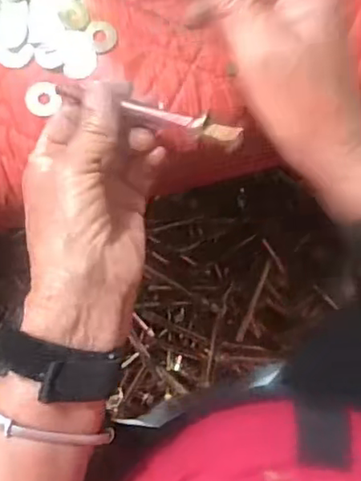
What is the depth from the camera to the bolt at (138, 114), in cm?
34.2
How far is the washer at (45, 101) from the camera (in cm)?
38.5
